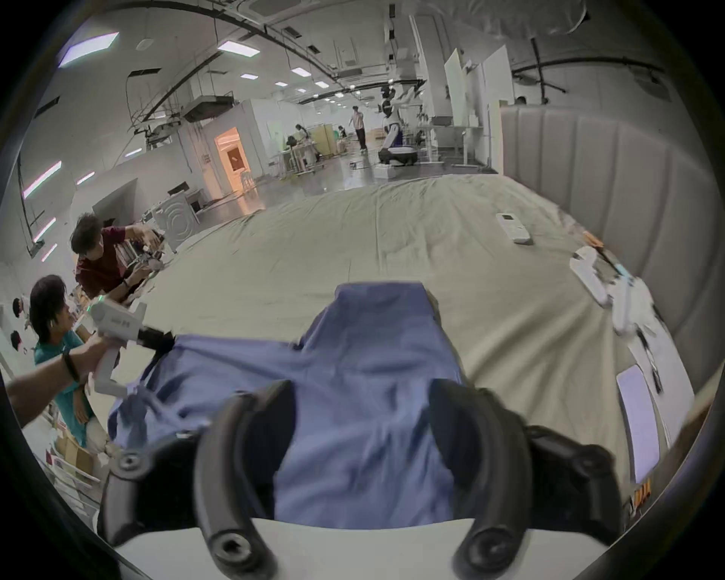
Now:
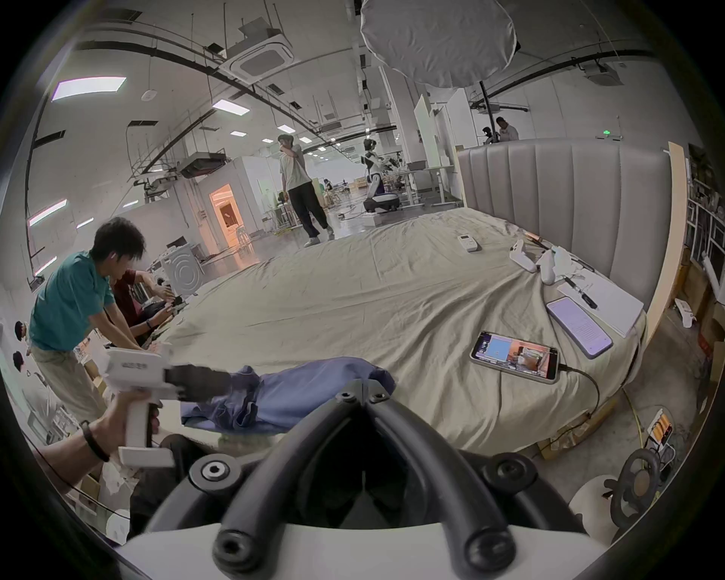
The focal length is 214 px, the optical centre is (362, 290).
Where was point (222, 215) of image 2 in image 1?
[229, 159]
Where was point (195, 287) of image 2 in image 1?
[184, 239]
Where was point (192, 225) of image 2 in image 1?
[195, 170]
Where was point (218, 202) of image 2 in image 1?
[224, 146]
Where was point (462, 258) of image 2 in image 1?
[506, 252]
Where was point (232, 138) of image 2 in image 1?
[242, 80]
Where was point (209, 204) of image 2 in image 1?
[214, 148]
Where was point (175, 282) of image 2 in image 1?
[167, 232]
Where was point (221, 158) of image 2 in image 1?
[229, 100]
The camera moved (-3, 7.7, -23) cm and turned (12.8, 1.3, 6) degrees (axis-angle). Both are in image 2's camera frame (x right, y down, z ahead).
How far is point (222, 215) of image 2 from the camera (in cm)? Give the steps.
Same point in image 1: (229, 159)
Lens distortion: too large to triangulate
Depth ≈ 628.3 cm
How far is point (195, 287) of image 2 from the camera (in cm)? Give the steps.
Same point in image 1: (184, 239)
Lens distortion: too large to triangulate
Depth ≈ 237.3 cm
